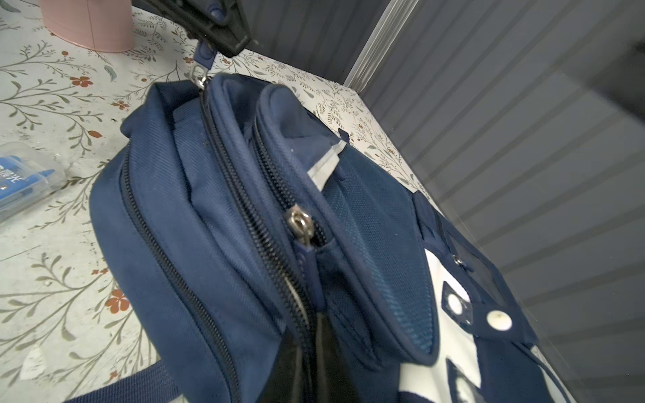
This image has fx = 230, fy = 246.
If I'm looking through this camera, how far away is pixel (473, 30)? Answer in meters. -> Around 0.482 meters.
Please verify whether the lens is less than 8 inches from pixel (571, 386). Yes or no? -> no
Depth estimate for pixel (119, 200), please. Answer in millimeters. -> Depth: 116 millimeters.
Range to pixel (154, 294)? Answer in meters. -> About 0.118 meters from the camera.
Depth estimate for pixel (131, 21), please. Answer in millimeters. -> I'd say 310 millimeters.
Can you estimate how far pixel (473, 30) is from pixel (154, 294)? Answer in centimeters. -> ~67.8 centimeters
